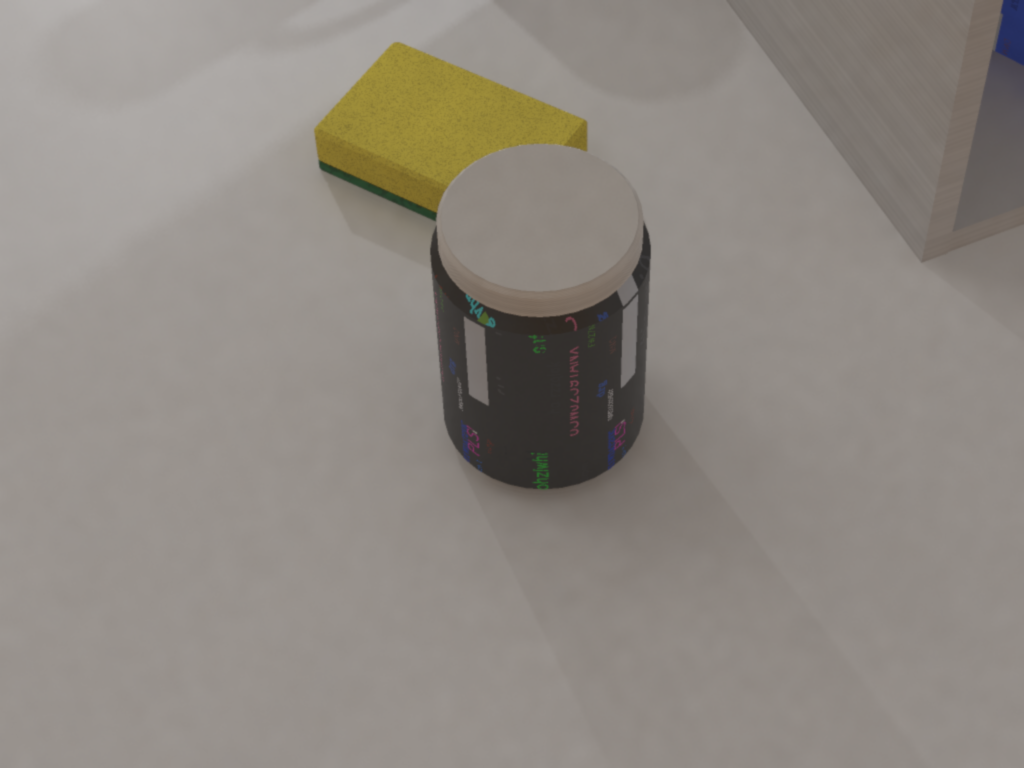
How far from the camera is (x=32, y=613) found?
0.867 metres

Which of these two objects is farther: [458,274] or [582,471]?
[582,471]

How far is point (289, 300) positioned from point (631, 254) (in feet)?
0.721

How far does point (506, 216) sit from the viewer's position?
2.682 feet

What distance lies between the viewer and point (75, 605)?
868mm

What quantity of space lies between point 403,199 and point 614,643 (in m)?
0.261

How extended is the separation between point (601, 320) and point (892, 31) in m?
0.216

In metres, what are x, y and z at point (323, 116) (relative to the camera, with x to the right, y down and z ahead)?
(-0.095, -0.134, 1.038)

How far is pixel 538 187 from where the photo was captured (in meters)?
0.827

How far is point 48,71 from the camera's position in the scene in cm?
106.3

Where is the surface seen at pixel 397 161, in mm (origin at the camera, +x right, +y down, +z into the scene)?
(-54, -105, 980)

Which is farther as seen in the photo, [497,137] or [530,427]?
[497,137]

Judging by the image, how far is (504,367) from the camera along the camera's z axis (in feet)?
2.713

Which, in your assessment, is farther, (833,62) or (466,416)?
(833,62)

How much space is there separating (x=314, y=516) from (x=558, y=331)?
0.155 meters

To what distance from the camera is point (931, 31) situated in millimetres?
884

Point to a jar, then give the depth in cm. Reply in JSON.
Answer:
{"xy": [541, 314], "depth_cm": 80.2}

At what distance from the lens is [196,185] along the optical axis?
1012 mm
